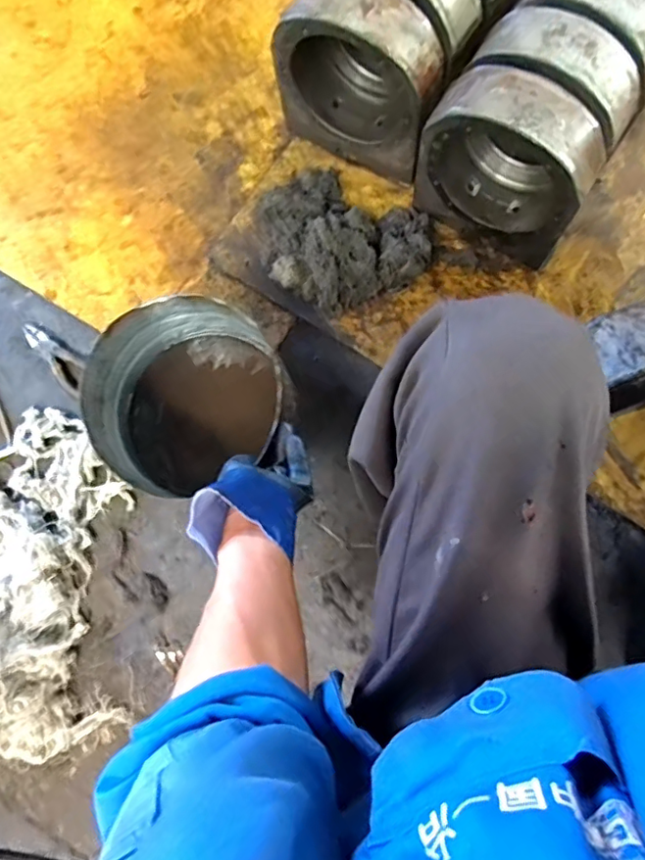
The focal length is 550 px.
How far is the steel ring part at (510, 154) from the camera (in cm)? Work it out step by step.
Endpoints: (430, 114), (584, 199)
Physical span ~ 24.5 cm
Span in pixels = sqrt((584 - 430)**2 + (199 - 114)**2) = 176 px
Depth = focal length * physical span / span in pixels = 550 * 24.5 / 176 = 76.6 cm
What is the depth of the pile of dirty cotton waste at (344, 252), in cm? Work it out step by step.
Endpoints: (257, 242), (434, 242)
Physical span ~ 27.1 cm
Span in pixels = 434 - 257 = 177 px
Depth = focal length * physical span / span in pixels = 550 * 27.1 / 177 = 84.2 cm
